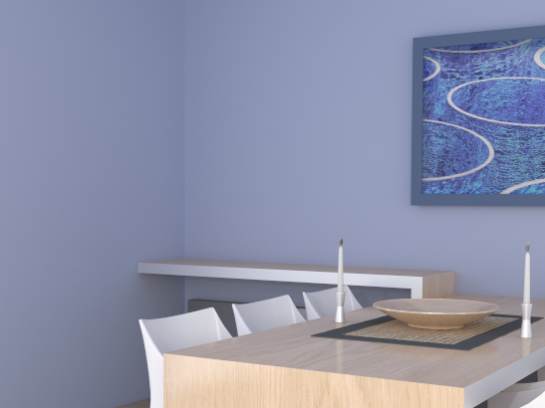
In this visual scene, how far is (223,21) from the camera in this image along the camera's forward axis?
18.2ft

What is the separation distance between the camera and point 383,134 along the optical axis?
4.97 meters

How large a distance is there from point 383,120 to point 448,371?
2.64 meters

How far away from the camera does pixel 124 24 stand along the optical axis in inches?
205

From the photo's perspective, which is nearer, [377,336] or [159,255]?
[377,336]

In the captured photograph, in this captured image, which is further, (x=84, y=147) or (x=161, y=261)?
(x=161, y=261)

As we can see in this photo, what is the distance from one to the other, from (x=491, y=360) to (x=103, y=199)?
2.92 metres

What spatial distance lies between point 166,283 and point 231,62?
4.70 feet

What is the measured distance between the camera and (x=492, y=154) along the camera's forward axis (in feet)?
15.0

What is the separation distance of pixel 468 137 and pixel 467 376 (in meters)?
2.39

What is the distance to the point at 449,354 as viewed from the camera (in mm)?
2795

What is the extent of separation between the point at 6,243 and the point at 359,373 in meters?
2.55

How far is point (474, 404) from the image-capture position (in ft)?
7.74

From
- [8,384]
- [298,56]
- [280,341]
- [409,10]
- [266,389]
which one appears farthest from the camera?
[298,56]

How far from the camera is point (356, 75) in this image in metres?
5.06

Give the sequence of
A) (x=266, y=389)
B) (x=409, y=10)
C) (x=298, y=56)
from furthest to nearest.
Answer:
(x=298, y=56) > (x=409, y=10) > (x=266, y=389)

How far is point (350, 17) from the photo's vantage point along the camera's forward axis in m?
5.08

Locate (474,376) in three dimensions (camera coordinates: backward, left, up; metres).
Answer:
(-2.44, -0.57, -0.48)

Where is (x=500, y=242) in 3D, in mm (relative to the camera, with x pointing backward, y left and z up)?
(-4609, -1197, -202)

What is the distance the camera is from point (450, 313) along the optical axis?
3.20m

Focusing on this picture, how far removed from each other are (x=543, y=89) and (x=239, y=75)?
189 cm

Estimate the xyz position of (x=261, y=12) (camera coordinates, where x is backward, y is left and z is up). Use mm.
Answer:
(-5394, 65, 1152)

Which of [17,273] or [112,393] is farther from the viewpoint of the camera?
[112,393]
